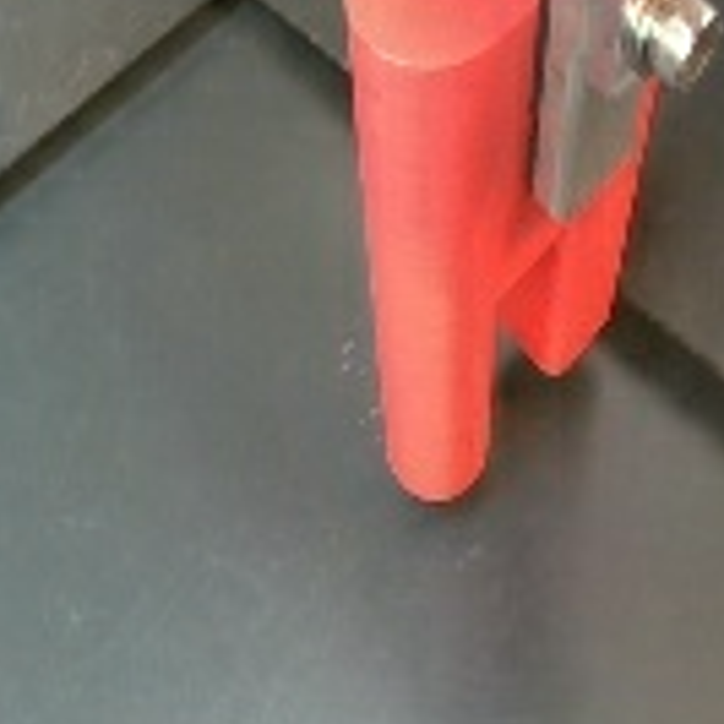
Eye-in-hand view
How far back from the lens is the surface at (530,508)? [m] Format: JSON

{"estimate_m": 0.203}

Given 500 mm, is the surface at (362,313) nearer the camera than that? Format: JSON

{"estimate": true}

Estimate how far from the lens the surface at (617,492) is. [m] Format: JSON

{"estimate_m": 0.201}

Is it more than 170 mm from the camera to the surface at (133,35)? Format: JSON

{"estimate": true}

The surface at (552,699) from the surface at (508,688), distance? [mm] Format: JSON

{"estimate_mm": 9}

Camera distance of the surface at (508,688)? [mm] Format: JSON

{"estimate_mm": 186}

